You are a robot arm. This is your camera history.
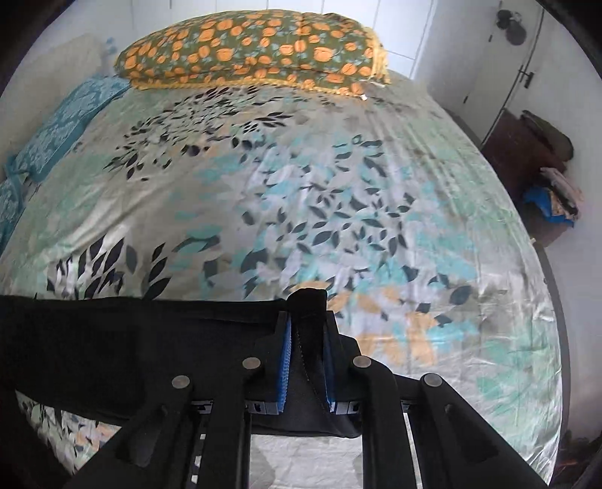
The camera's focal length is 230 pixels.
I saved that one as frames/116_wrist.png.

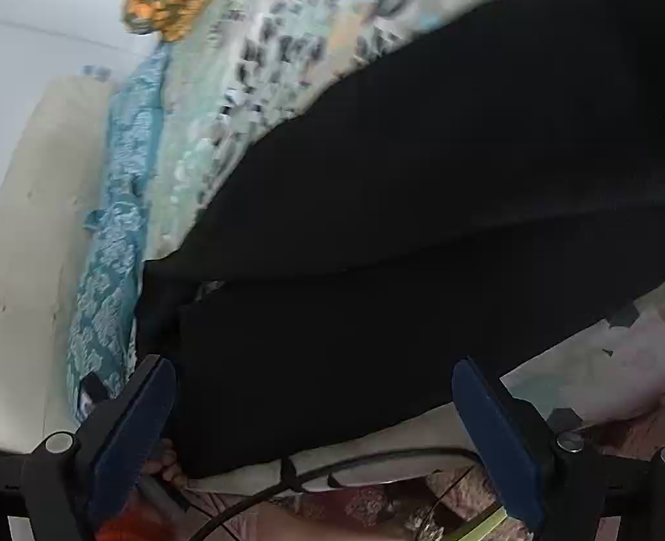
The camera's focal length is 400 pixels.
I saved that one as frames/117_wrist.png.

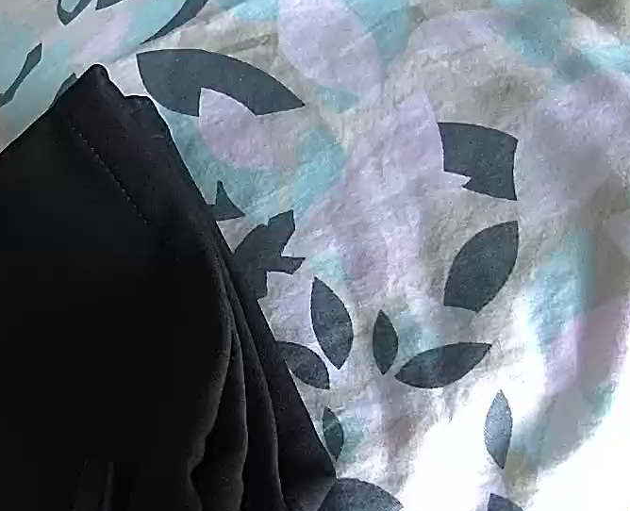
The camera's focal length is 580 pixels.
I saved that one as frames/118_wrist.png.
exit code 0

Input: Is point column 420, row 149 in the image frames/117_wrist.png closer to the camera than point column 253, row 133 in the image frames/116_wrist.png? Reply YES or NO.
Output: YES
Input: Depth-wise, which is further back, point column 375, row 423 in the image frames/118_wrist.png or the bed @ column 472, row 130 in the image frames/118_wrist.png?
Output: the bed @ column 472, row 130 in the image frames/118_wrist.png
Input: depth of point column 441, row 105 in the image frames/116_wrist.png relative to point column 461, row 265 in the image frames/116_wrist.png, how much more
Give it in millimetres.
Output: around 1553 mm
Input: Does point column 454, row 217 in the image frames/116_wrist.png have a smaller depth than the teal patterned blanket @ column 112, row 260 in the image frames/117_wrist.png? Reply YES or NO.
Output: YES
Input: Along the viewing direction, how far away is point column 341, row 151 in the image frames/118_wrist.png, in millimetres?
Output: around 154 mm
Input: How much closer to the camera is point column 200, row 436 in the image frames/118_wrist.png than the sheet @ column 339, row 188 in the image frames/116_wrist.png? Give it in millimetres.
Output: 231 mm
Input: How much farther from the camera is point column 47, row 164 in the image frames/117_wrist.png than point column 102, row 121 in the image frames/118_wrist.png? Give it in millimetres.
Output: 1053 mm
